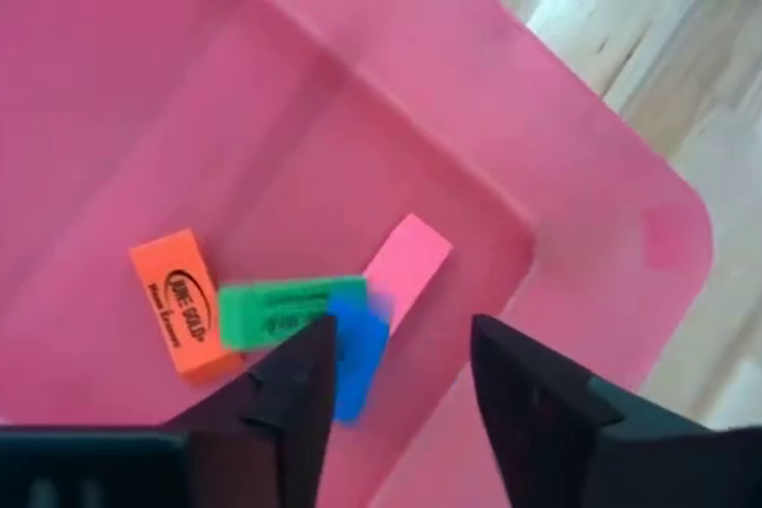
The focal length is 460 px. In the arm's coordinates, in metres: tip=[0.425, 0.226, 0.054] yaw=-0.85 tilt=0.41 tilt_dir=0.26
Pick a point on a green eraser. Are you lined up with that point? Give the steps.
Green eraser: at (268, 309)
Spot straight below the gripper: (372, 316)
Error right in the picture ≈ -0.036 m
Error up in the picture ≈ 0.003 m
Picture right, in the arm's axes = (cos(yaw), sin(yaw)) = (cos(-0.85), sin(-0.85)) = (0.660, -0.751)
Picture up, in the arm's axes = (-sin(yaw), cos(yaw)) = (0.751, 0.660)
Move = error right × picture right + error up × picture up = -0.036 × (0.660, -0.751) + 0.003 × (0.751, 0.660) = (-0.022, 0.029) m
New position = tip + move = (0.425, 0.226) + (-0.022, 0.029) = (0.403, 0.255) m
Length of the move = √((-0.022)² + 0.029²) = 0.036 m
Lined up (within 0.02 m)? 0.036 ≥ 0.02, so no
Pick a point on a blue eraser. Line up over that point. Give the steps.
Blue eraser: at (361, 318)
Spot straight below the gripper: (372, 316)
Error right in the picture ≈ -0.004 m
Error up in the picture ≈ 0.000 m
Picture right, in the arm's axes = (cos(yaw), sin(yaw)) = (cos(-0.85), sin(-0.85)) = (0.660, -0.751)
Picture up, in the arm's axes = (-sin(yaw), cos(yaw)) = (0.751, 0.660)
Move = error right × picture right + error up × picture up = -0.004 × (0.660, -0.751) + 0.000 × (0.751, 0.660) = (-0.003, 0.003) m
New position = tip + move = (0.425, 0.226) + (-0.003, 0.003) = (0.422, 0.229) m
Length of the move = √((-0.003)² + 0.003²) = 0.004 m
Lined up before moving (within 0.02 m)? 0.004 < 0.02, so yes
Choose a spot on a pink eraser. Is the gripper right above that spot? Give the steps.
Pink eraser: at (412, 254)
Spot straight below the gripper: (372, 316)
Error right in the picture ≈ 0.016 m
Error up in the picture ≈ 0.022 m
Picture right, in the arm's axes = (cos(yaw), sin(yaw)) = (cos(-0.85), sin(-0.85)) = (0.660, -0.751)
Picture up, in the arm's axes = (-sin(yaw), cos(yaw)) = (0.751, 0.660)
Move = error right × picture right + error up × picture up = 0.016 × (0.660, -0.751) + 0.022 × (0.751, 0.660) = (0.027, 0.003) m
New position = tip + move = (0.425, 0.226) + (0.027, 0.003) = (0.452, 0.229) m
Length of the move = √(0.027² + 0.003²) = 0.027 m
Lined up (within 0.02 m)? 0.027 ≥ 0.02, so no
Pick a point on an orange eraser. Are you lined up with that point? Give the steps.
Orange eraser: at (167, 260)
Spot straight below the gripper: (372, 316)
Error right in the picture ≈ -0.069 m
Error up in the picture ≈ 0.019 m
Picture right, in the arm's axes = (cos(yaw), sin(yaw)) = (cos(-0.85), sin(-0.85)) = (0.660, -0.751)
Picture up, in the arm's axes = (-sin(yaw), cos(yaw)) = (0.751, 0.660)
Move = error right × picture right + error up × picture up = -0.069 × (0.660, -0.751) + 0.019 × (0.751, 0.660) = (-0.031, 0.064) m
New position = tip + move = (0.425, 0.226) + (-0.031, 0.064) = (0.394, 0.290) m
Length of the move = √((-0.031)² + 0.064²) = 0.071 m
Lined up (within 0.02 m)? 0.071 ≥ 0.02, so no
